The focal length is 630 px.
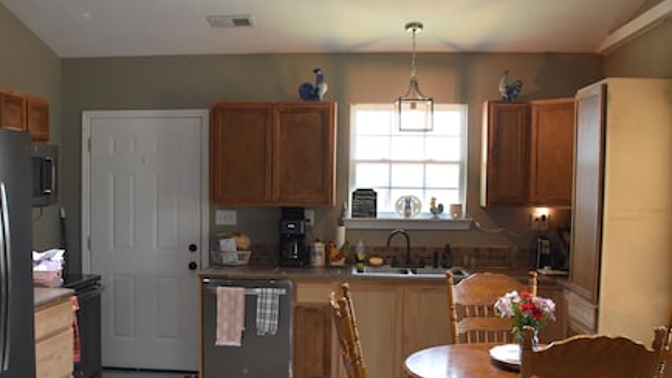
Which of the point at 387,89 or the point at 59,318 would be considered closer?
the point at 59,318

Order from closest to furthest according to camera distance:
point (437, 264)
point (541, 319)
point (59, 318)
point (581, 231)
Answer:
point (541, 319)
point (59, 318)
point (581, 231)
point (437, 264)

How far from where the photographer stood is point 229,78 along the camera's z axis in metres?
4.97

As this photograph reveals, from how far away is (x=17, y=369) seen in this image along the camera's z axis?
2.76 m

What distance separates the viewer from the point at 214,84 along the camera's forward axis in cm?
498

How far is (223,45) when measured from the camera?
4853 millimetres

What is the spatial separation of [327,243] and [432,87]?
1.45 m

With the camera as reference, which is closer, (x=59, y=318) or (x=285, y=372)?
(x=59, y=318)

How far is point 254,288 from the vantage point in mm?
4324

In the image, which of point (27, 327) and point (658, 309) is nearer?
point (27, 327)

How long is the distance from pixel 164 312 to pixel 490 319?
2.73 m

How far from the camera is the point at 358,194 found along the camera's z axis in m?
4.94

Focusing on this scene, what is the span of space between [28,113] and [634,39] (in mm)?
4054

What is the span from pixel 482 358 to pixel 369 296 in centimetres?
163

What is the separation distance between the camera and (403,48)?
492cm

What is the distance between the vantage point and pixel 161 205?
498cm

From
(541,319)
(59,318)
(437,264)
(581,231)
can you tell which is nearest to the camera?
(541,319)

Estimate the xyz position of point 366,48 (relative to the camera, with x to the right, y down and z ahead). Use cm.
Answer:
(22, -106, 489)

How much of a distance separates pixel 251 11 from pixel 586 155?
237 centimetres

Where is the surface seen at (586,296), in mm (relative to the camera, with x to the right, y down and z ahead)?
(1499, 654, 3929)

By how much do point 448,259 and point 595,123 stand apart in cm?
156

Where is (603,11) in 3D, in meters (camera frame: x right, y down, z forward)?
(1.76, -1.17, 4.42)

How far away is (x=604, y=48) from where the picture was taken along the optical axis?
483cm
